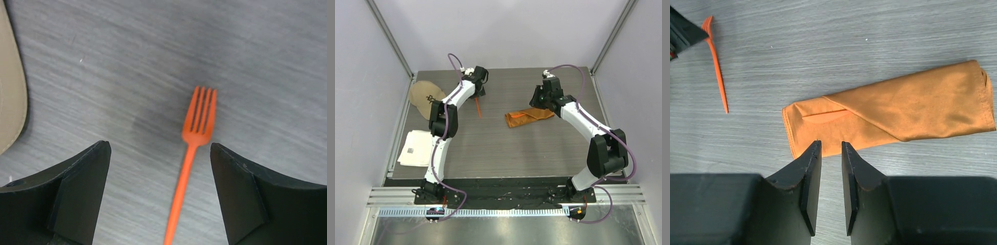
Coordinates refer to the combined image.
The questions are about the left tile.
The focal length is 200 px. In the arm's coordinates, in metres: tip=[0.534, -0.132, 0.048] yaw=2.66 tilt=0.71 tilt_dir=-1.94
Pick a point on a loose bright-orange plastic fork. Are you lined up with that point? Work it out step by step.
Loose bright-orange plastic fork: pixel (198, 134)
Going straight down, the gripper lands at: (163, 138)
Error right in the image ~ 0.028 m
Error up in the image ~ 0.008 m
Image right, in the arm's axes = (cos(yaw), sin(yaw)) = (cos(2.66), sin(2.66)) = (-0.886, 0.463)
Image up, in the arm's axes = (-sin(yaw), cos(yaw)) = (-0.463, -0.886)
Move = error right * image right + error up * image up = 0.028 * (-0.886, 0.463) + 0.008 * (-0.463, -0.886) = (-0.029, 0.006) m
New position = tip + move = (0.534, -0.132) + (-0.029, 0.006) = (0.505, -0.126) m
Distance to move = sqrt((-0.029)**2 + 0.006**2) = 0.030 m
Lined up (within 0.02 m)? 0.030 >= 0.02, so no
